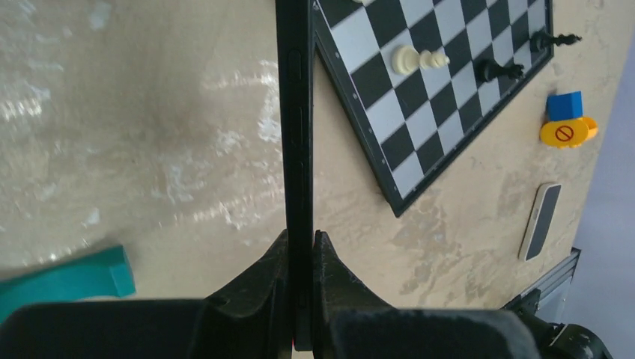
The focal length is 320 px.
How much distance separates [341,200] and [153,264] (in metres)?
0.17

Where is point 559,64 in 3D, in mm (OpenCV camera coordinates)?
(356, -177, 478)

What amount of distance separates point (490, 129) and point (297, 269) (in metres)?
0.40

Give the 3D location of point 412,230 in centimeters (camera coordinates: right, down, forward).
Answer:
(10.9, 5.9, 38.9)

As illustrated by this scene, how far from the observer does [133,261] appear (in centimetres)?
22.1

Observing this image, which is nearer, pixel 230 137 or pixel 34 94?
pixel 34 94

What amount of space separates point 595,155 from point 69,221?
2.919 ft

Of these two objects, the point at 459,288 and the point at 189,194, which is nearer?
the point at 189,194

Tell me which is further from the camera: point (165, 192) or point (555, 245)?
point (555, 245)

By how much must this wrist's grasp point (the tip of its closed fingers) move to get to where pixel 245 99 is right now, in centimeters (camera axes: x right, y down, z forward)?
(-4.8, -8.4, 8.4)

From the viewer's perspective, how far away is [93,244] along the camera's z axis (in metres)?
0.20

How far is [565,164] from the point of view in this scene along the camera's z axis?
601 millimetres

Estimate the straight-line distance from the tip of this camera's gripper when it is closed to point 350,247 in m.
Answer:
0.20

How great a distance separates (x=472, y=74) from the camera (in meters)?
0.34

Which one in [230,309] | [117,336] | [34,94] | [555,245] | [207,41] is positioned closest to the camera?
[117,336]

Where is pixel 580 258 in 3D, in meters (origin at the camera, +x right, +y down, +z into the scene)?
(0.643, 0.190, 0.792)

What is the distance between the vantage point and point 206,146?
0.23 metres

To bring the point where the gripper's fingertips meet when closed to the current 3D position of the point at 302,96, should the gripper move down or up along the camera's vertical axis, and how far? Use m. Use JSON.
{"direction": "up", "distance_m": 0.047}

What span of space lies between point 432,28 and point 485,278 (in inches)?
17.28

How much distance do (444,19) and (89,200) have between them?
31.4 centimetres

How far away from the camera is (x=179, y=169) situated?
0.22 meters

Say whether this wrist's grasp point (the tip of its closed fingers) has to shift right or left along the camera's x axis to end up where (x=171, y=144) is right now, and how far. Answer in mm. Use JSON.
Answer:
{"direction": "left", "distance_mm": 92}

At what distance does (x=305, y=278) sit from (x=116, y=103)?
0.17 m

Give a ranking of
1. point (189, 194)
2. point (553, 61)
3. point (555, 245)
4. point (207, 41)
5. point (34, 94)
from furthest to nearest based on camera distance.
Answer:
1. point (555, 245)
2. point (553, 61)
3. point (189, 194)
4. point (207, 41)
5. point (34, 94)

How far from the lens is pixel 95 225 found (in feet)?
0.66

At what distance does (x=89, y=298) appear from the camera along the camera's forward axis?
0.20m

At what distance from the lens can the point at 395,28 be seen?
0.26 metres
